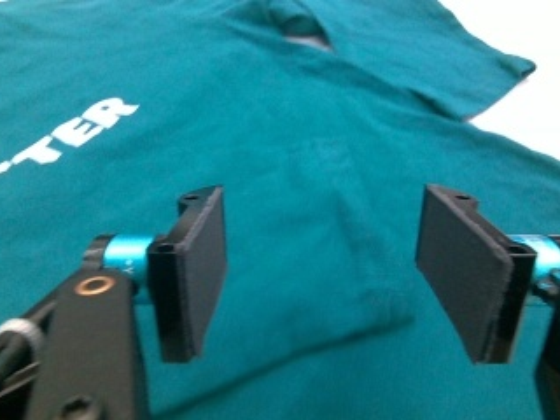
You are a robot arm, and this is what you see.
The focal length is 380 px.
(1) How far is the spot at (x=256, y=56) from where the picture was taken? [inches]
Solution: Roughly 9.8 in
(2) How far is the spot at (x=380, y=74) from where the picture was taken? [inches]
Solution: Roughly 9.7 in
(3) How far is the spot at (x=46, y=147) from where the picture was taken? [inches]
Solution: Roughly 7.5 in
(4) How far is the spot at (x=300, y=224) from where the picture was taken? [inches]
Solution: Roughly 6.7 in
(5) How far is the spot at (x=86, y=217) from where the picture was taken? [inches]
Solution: Roughly 6.6 in
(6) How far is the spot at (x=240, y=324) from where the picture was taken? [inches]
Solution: Roughly 5.5 in
